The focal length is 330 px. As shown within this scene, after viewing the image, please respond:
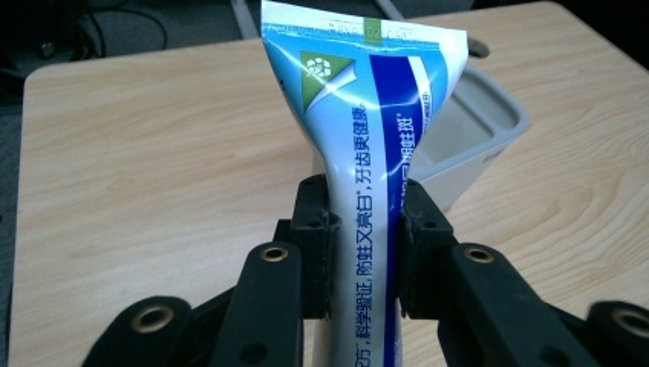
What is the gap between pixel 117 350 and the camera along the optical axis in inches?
1.99

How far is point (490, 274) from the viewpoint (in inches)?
2.54

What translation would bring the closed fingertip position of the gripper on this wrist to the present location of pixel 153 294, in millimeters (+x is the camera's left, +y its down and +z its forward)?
(138, 76, 135)

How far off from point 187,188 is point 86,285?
104mm

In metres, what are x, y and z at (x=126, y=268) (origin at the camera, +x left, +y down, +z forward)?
(0.154, 0.065, 0.255)

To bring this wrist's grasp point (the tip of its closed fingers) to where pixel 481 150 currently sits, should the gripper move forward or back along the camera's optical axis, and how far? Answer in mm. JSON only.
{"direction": "forward", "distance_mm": 101}

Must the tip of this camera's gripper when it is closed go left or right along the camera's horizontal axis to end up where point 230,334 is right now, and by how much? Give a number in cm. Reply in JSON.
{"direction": "left", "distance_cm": 2.4}

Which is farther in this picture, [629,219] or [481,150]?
[629,219]

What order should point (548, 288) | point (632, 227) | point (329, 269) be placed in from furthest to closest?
point (632, 227)
point (548, 288)
point (329, 269)

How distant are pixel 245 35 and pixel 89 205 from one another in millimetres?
1282

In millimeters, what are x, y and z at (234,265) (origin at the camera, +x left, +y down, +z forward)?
(73, 66, 268)

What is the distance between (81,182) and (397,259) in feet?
1.014

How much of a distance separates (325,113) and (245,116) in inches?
11.22

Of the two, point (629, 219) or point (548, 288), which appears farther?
point (629, 219)

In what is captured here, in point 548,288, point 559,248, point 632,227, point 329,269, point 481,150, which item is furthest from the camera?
point 632,227

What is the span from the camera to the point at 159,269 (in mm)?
258

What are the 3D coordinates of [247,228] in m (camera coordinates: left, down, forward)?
(0.067, 0.039, 0.286)

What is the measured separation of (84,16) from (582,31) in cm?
170.9

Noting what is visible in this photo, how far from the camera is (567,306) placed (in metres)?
0.284

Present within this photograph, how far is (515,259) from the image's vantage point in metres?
0.301

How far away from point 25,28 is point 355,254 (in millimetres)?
1561

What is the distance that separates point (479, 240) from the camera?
308mm

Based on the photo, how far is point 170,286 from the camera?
0.253 metres

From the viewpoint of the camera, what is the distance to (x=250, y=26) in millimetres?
1418

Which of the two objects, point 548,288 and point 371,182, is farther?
point 548,288

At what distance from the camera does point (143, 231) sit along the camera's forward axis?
273mm

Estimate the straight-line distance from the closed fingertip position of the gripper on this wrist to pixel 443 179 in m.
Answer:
0.124
